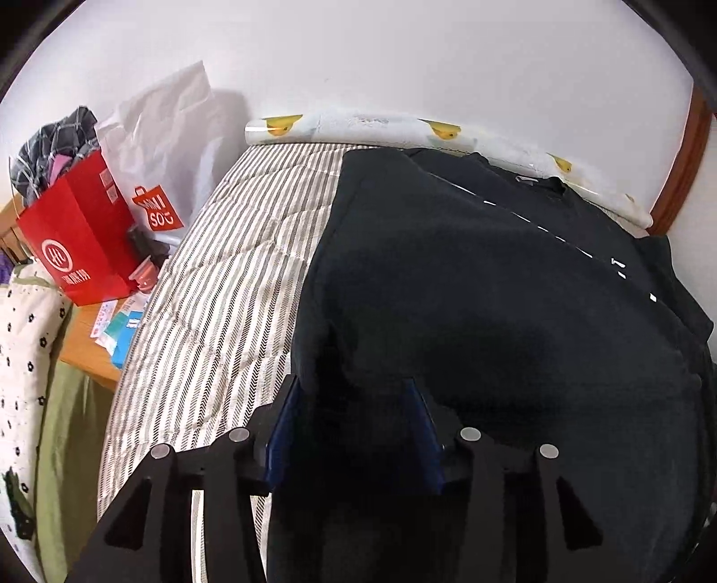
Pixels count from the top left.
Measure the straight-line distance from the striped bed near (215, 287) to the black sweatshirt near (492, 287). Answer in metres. 0.212
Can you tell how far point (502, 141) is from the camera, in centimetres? 34.6
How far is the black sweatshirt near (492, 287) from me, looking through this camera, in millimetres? 183
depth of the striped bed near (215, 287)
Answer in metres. 0.202
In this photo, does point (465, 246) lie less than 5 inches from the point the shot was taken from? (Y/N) N.
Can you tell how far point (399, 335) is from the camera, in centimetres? 15.1
